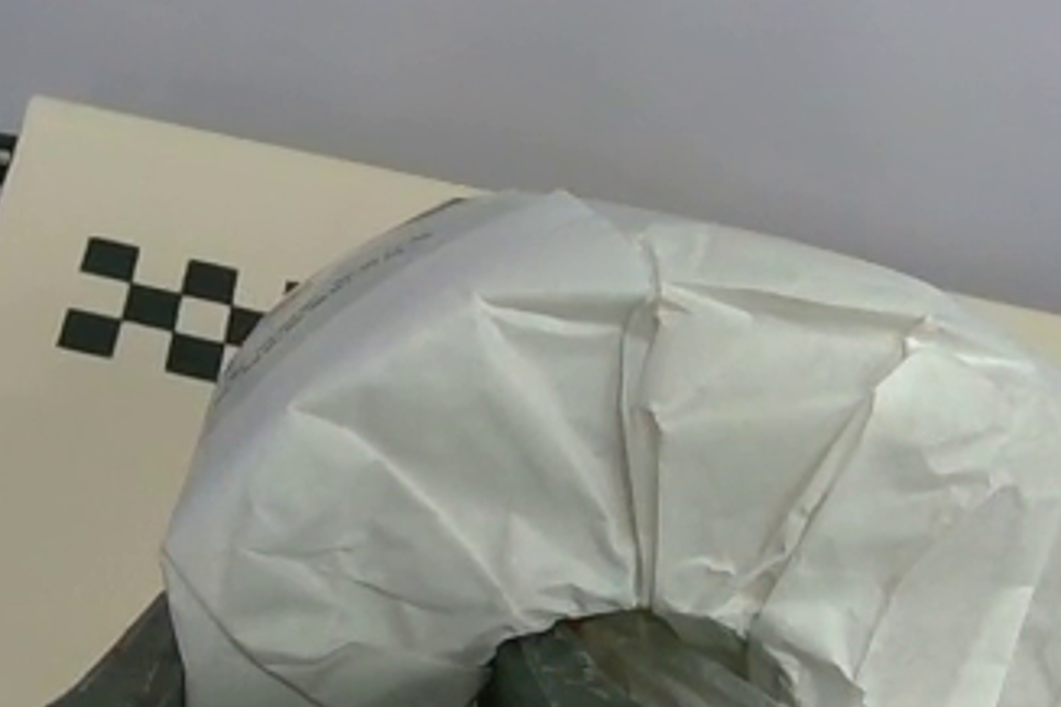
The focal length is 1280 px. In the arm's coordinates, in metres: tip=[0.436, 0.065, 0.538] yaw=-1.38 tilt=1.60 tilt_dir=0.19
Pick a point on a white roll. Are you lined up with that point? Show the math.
White roll: pixel (546, 410)
Where the gripper would land if lowered straight down: (351, 608)
Offset right in the picture ≈ 0.008 m
Offset up in the picture ≈ -0.007 m (measured parallel to the ground, though from here the point appears above the landing spot)
Picture right, in the arm's axes = (cos(yaw), sin(yaw)) = (cos(-1.38), sin(-1.38)) = (0.190, -0.982)
Picture up, in the arm's axes = (-sin(yaw), cos(yaw)) = (0.982, 0.190)
Move = offset right · picture right + offset up · picture up = 0.008 · (0.190, -0.982) + (-0.007) · (0.982, 0.190) = (-0.005, -0.009) m
Target = tip + move = (0.436, 0.065) + (-0.005, -0.009) = (0.431, 0.056) m
Distance to move = √((-0.005)² + (-0.009)²) = 0.010 m
Lined up (within 0.02 m)? 0.010 < 0.02, so yes
